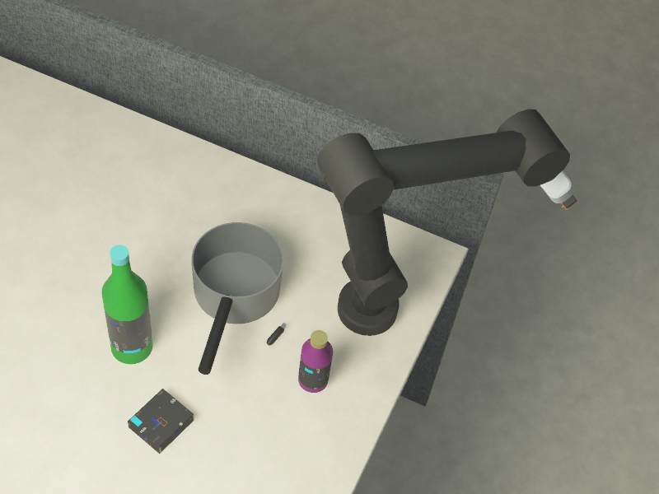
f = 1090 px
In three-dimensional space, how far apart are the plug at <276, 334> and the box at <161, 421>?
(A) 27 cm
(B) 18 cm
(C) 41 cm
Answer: (A)
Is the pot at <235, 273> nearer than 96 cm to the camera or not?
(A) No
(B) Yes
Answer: (A)
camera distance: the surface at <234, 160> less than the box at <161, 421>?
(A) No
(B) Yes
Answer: (A)
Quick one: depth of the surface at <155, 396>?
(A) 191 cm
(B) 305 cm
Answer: (A)
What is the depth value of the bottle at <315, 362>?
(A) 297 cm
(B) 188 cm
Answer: (B)
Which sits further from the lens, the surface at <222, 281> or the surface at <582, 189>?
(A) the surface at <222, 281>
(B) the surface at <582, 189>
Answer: (B)
